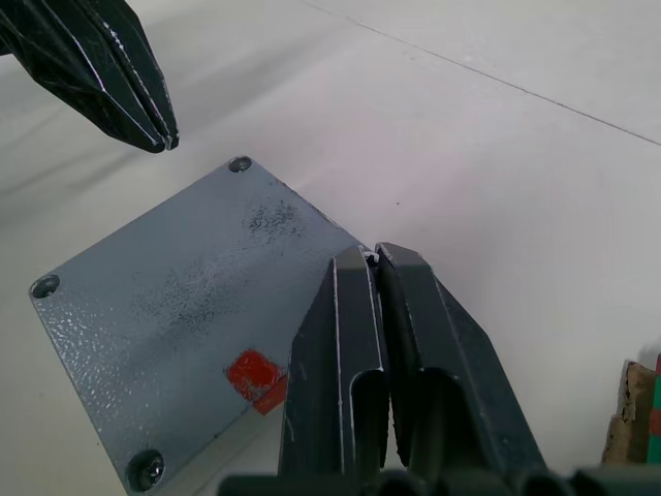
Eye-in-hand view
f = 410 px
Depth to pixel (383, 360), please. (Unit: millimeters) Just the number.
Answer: 62
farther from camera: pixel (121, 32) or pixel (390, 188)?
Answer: pixel (390, 188)
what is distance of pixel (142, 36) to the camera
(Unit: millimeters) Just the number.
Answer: 115
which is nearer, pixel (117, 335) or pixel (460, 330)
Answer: pixel (460, 330)
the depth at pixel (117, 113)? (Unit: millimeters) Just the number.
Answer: 107
